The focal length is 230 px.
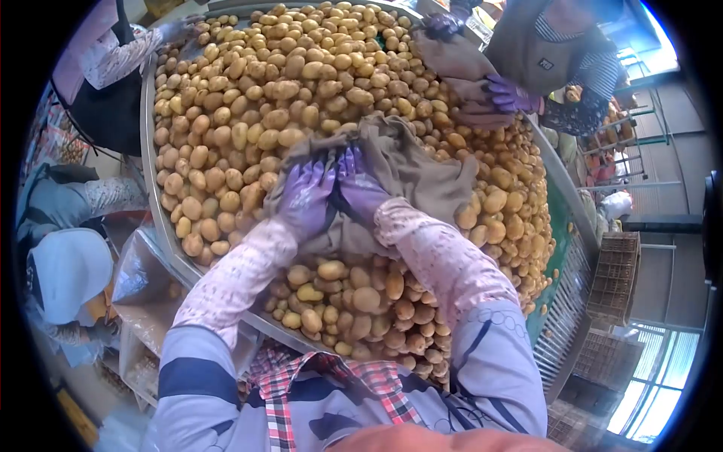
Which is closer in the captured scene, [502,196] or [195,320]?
[195,320]

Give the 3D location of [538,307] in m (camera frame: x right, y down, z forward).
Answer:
(0.698, 0.318, 0.726)

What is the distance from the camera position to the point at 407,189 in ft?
1.40

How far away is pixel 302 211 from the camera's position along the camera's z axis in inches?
14.63

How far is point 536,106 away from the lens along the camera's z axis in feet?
1.45

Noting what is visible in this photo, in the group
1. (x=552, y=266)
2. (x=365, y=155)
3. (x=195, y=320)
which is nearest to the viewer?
(x=195, y=320)

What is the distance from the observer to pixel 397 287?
42.6cm

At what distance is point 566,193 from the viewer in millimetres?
743

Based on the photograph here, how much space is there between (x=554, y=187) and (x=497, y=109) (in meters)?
0.55

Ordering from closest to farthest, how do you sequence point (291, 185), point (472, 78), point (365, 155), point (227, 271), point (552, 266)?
point (227, 271) → point (291, 185) → point (365, 155) → point (472, 78) → point (552, 266)

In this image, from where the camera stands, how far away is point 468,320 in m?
0.23

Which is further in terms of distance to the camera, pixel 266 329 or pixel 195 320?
pixel 266 329

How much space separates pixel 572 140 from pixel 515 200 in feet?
7.64

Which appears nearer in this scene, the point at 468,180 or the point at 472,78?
the point at 468,180

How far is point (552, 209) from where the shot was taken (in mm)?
783

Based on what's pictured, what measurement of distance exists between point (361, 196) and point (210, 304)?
0.968ft

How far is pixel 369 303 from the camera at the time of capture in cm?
40.1

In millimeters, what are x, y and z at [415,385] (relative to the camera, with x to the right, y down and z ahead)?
(52, 174, 214)

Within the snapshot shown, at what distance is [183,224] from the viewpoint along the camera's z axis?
0.35 m

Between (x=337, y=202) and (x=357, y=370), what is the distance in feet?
0.93

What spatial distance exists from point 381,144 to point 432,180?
0.12 metres

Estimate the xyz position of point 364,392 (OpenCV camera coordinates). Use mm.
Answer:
(-5, 180, 212)

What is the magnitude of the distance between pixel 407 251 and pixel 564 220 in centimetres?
90.3
